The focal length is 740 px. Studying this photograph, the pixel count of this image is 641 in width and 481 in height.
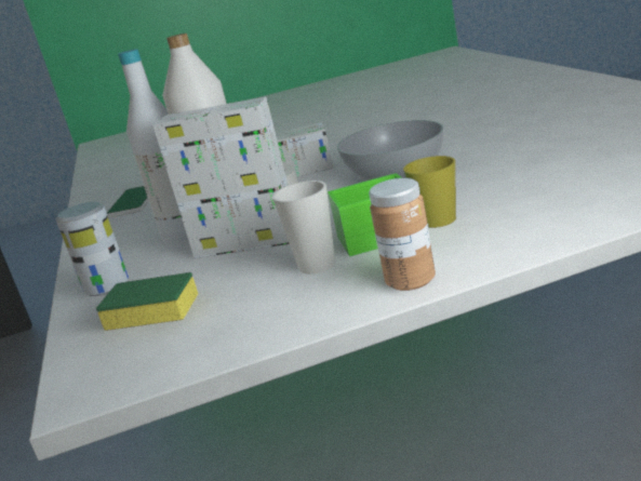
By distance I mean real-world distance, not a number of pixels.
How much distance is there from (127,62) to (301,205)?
1.289ft

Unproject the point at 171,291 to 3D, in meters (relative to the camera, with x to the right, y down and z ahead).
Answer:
(-0.187, 0.064, 0.943)

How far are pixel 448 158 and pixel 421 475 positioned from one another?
33.42 inches

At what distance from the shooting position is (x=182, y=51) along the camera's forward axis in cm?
108.8

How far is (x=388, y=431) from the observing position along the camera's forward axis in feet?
5.800

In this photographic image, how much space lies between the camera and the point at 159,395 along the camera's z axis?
0.789 meters

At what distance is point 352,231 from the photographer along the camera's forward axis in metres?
0.993

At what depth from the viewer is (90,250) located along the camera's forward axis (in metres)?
1.041

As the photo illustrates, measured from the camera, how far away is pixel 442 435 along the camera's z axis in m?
1.712

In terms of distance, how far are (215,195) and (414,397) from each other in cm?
99.7

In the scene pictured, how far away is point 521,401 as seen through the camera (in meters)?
1.757

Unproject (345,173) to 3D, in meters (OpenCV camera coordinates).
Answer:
(0.046, -0.123, 1.352)

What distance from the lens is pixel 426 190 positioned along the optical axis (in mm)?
1004

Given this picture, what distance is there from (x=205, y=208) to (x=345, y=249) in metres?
0.218

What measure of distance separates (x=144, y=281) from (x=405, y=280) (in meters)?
0.356

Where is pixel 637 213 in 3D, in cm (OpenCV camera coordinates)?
(40.7, -3.5, 93.3)

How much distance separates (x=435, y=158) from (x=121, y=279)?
481 millimetres

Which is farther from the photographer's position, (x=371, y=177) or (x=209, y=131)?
(x=371, y=177)

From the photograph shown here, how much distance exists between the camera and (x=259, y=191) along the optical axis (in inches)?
41.98
